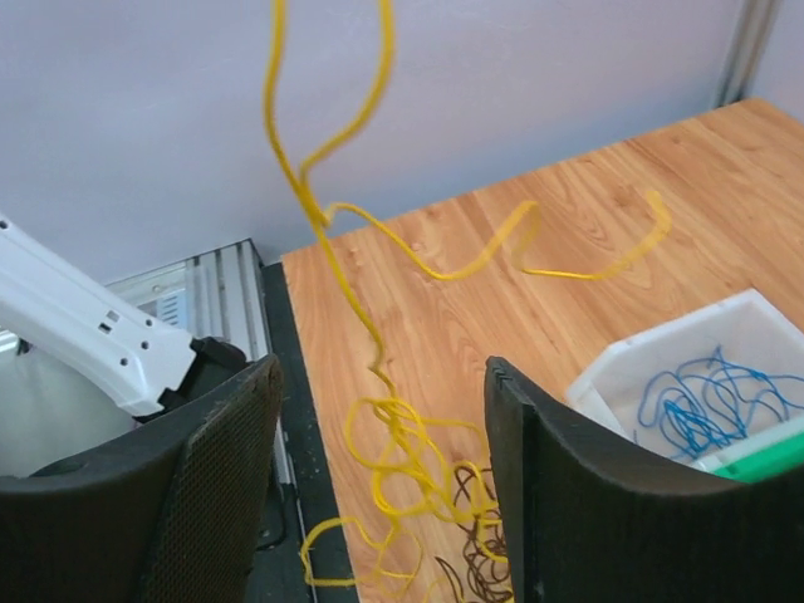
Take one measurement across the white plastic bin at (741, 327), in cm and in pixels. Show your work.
Actual size ≈ 12.3 cm
Edges: (683, 316), (743, 456)
Size in pixels = √((743 - 683)² + (456 - 316)²) = 152 px
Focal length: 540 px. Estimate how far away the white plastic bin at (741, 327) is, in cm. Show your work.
Distance from the camera = focal length × actual size / size in pixels = 540 × 12.3 / 152 = 43.7 cm
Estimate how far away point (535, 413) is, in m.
0.099
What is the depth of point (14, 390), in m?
0.631
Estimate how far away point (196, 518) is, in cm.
8.6
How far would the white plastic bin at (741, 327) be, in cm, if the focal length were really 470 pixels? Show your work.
Distance from the camera = focal length × actual size / size in pixels = 470 × 12.3 / 152 = 38.0 cm
